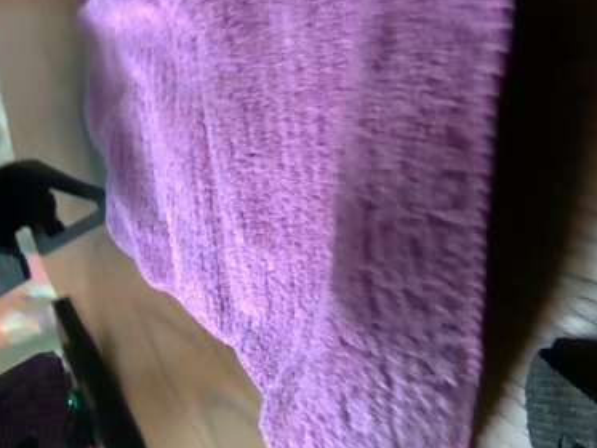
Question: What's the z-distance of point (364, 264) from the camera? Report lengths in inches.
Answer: Estimated at 4 inches.

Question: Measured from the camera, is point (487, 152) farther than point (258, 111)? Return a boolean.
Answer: False

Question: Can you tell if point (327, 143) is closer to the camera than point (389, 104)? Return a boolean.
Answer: False

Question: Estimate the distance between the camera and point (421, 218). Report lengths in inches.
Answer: Maybe 4 inches.

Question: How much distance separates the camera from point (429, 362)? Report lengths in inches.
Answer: Roughly 4 inches.

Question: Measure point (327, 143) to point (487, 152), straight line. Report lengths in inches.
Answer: 2 inches or so.

